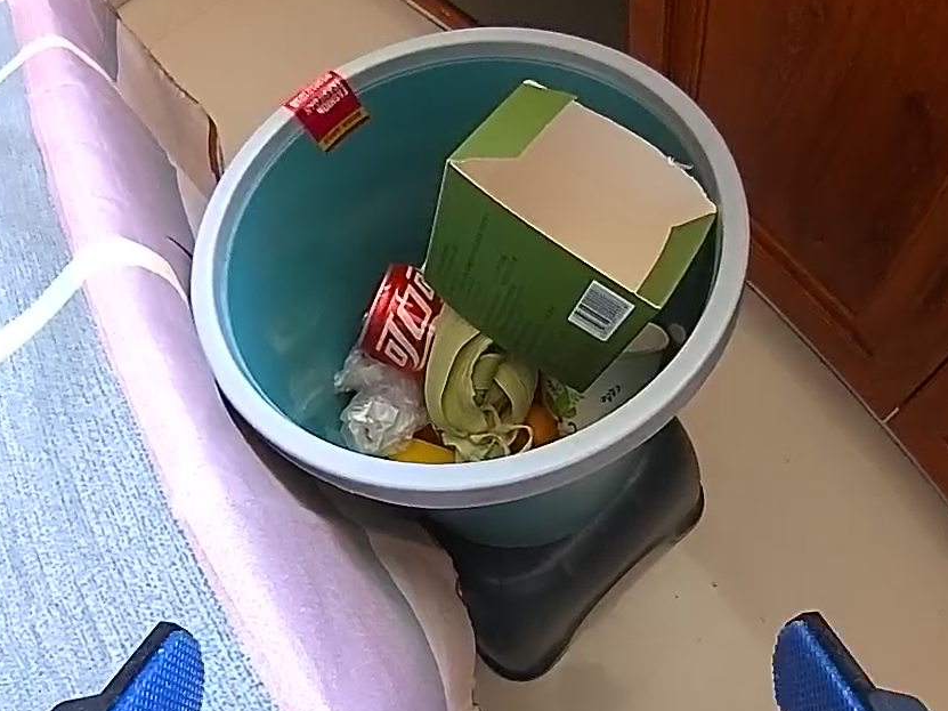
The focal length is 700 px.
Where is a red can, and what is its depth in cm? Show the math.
Location: (399, 315)
Endpoints: (387, 363), (416, 269)
Size in pixels = √((416 - 387)² + (363 - 269)²) = 98 px
True size ≈ 5.2 cm
Distance = focal length · true size / size in pixels = 700 · 5.2 / 98 = 37.1 cm
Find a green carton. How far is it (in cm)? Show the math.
Location: (565, 233)
Endpoints: (449, 160), (663, 303)
Size in pixels = √((663 - 449)² + (303 - 160)²) = 257 px
True size ≈ 9.3 cm
Distance = focal length · true size / size in pixels = 700 · 9.3 / 257 = 25.3 cm
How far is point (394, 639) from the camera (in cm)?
23.9
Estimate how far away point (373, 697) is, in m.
0.187
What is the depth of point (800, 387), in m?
0.662
